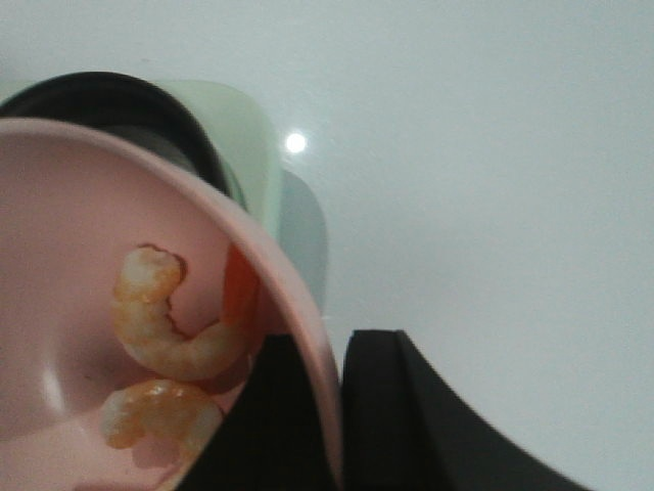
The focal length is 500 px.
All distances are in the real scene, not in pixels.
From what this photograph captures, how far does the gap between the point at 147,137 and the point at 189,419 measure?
17.4 cm

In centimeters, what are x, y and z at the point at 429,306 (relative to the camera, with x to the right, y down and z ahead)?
(5.8, 4.0, 27.8)

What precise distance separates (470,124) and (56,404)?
254mm

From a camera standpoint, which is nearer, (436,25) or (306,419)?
(306,419)

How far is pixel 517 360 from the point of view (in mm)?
263

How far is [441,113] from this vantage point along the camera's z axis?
30.8 cm

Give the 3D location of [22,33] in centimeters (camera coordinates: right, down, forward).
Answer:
(-22.4, -14.9, 37.8)

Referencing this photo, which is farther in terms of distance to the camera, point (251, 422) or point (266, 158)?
point (266, 158)

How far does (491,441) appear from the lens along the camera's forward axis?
7.5 cm

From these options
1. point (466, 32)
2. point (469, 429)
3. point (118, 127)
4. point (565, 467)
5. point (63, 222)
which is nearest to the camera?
point (469, 429)

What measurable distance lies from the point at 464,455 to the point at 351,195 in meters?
0.239

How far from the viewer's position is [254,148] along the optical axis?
25.5cm

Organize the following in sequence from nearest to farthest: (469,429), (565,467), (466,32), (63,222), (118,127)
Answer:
(469,429) < (63,222) < (565,467) < (118,127) < (466,32)

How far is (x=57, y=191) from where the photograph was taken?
0.425 feet

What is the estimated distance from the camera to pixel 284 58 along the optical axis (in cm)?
33.7

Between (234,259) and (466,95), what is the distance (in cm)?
22.0

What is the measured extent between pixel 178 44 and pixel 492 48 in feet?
0.686

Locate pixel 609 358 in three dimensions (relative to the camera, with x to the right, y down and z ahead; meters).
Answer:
(0.144, 0.063, 0.256)

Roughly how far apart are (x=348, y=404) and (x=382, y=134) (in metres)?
0.241

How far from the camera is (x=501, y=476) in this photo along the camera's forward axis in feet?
0.218

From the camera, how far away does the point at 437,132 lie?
305 millimetres

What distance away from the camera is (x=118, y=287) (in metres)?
0.147

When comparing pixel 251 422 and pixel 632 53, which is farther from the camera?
pixel 632 53
